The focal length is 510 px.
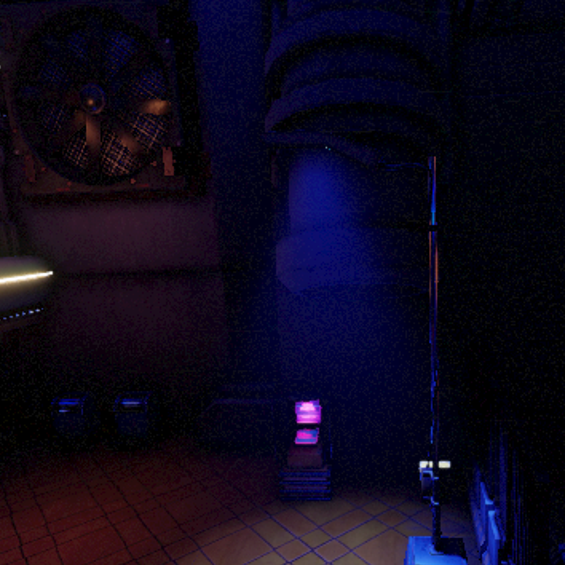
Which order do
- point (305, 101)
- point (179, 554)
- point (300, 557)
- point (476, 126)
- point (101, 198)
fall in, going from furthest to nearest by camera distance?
1. point (101, 198)
2. point (476, 126)
3. point (179, 554)
4. point (300, 557)
5. point (305, 101)

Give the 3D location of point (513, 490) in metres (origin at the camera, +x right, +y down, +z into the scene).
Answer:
(2.72, 2.47, 5.47)

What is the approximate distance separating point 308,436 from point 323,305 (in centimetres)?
257

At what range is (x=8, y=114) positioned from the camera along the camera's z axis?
510 inches

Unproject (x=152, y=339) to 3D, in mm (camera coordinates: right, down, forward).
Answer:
(-3223, 1550, 13874)

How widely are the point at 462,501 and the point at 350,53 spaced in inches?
303

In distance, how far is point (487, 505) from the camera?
6.87m

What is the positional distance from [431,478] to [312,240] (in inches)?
138

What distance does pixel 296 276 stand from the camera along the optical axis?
744cm

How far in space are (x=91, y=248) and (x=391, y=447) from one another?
899 centimetres

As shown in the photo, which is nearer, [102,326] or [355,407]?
[355,407]

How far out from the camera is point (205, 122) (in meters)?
12.8

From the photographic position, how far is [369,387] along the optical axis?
391 inches

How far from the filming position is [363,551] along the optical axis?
25.3ft

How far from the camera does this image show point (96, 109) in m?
12.5

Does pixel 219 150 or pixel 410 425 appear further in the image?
pixel 219 150

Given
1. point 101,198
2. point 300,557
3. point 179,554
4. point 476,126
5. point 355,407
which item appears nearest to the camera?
point 300,557

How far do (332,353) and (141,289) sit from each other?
592cm

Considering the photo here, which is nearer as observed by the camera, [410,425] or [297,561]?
[297,561]

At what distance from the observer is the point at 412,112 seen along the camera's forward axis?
281 inches

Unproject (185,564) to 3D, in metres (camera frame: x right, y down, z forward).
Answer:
(-1.46, 4.45, 8.03)

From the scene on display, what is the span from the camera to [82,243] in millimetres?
13993

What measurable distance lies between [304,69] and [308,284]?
3.10 meters
